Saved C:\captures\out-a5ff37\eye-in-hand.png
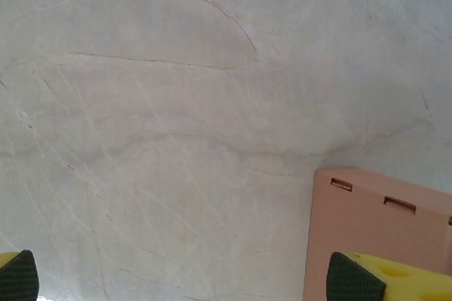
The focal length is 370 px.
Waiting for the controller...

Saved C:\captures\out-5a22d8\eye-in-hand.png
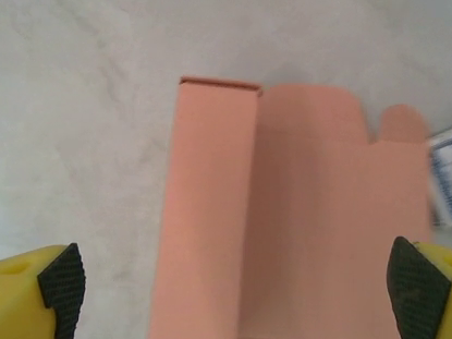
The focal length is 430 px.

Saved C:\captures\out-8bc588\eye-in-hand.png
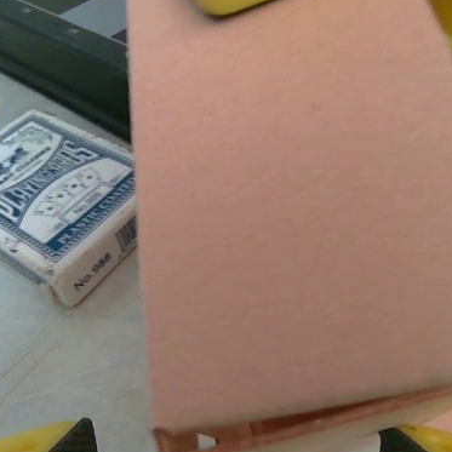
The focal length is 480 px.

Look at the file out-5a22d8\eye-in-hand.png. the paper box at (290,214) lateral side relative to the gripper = right
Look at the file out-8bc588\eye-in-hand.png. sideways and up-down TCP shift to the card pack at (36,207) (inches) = left by 3.0; up by 0.5
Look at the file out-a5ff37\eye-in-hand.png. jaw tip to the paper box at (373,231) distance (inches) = 6.6
